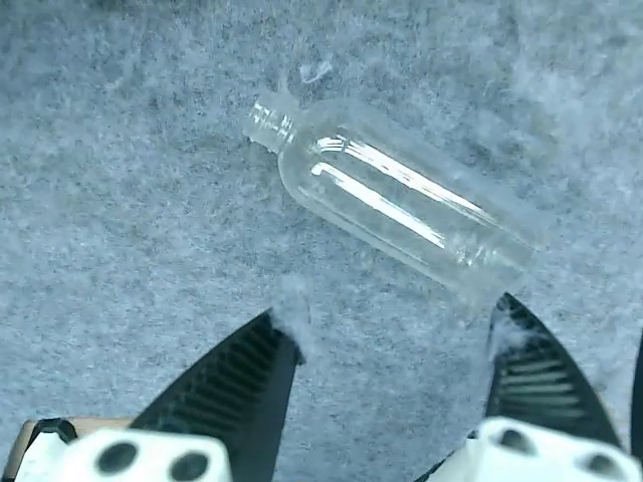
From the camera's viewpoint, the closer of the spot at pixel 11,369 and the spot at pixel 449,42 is the spot at pixel 449,42.
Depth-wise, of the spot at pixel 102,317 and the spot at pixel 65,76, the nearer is the spot at pixel 65,76.
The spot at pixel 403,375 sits 0.23 metres from the camera.
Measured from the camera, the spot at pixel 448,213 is 0.19 metres away.
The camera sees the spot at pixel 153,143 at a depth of 0.19 metres.
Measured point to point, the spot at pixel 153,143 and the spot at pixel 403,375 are 0.16 metres apart.
